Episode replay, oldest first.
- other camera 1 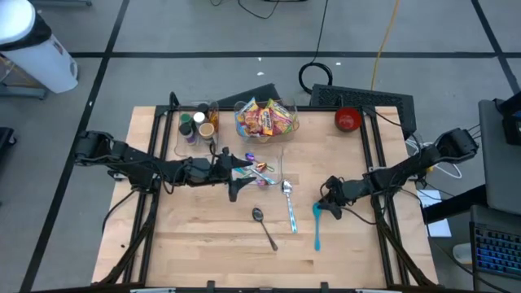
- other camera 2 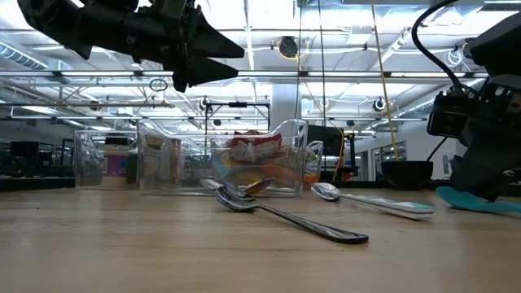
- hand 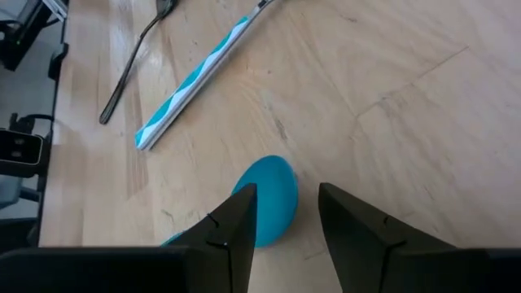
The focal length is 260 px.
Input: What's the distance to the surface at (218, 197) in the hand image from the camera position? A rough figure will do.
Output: I'd say 14 centimeters.
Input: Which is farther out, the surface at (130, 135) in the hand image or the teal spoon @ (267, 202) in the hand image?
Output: The surface at (130, 135) in the hand image is the farther one.
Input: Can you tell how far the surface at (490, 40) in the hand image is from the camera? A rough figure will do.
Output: Around 9 centimeters.
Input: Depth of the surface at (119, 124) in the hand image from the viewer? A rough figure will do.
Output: 23 centimeters.
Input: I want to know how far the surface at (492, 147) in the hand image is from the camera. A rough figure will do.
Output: Approximately 8 centimeters.
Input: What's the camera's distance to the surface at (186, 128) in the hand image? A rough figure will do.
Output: 17 centimeters from the camera.
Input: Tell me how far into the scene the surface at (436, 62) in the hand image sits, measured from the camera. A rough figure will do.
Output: It's 9 centimeters away.
